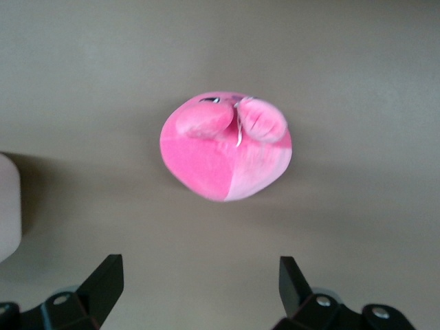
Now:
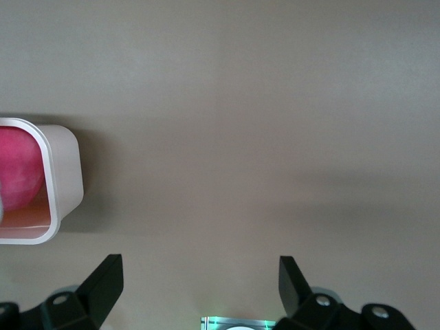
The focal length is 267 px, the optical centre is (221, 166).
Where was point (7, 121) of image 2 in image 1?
out of view
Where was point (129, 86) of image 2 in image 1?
[92, 114]
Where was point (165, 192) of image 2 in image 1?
[126, 246]
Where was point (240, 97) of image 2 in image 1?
hidden
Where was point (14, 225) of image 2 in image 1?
out of view
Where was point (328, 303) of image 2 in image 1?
on the gripper
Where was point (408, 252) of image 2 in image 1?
out of view
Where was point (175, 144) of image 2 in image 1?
[143, 191]
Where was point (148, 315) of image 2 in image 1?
out of view
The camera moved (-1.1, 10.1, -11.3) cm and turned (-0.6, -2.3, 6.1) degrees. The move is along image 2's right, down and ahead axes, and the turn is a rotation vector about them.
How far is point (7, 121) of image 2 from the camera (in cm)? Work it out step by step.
In image 1: out of view, so can't triangulate
Estimated depth ≈ 44.9 cm
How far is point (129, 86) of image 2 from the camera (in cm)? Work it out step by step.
In image 1: (92, 114)
Lens distortion: small
With the camera's turn undone = (92, 114) rotated by (0.6, 2.3, -6.1) degrees = (100, 125)
Shift in y = 125 - 86 = 39 px
Pixels from centre = 125 - 166 = -41 px
Depth = (focal length * move down - pixels from centre * move ahead) / shift = (267 * 10.1 - (-41) * (-11.3)) / 39 = (2696.7 - 463.3) / 39 = 2233.4 / 39 = 57.3 cm
